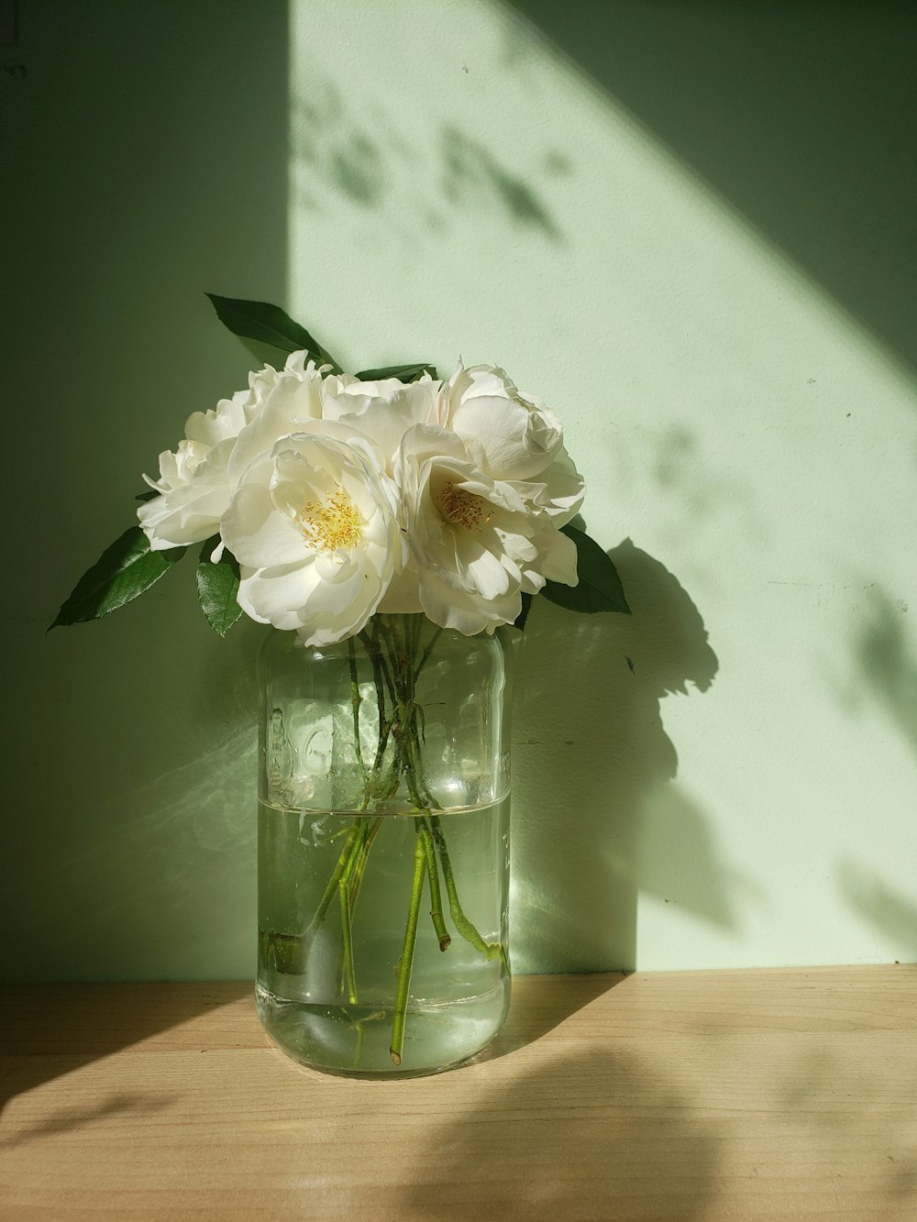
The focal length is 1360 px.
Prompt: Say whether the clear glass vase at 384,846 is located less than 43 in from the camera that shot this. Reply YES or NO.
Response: YES

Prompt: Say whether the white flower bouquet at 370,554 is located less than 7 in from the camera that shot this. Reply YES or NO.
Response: NO

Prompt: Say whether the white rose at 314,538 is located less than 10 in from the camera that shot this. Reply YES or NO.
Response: NO

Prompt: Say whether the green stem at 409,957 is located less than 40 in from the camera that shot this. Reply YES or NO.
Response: YES

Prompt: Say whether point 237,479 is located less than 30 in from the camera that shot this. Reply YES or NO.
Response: YES

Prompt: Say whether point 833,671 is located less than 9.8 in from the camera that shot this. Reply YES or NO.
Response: NO

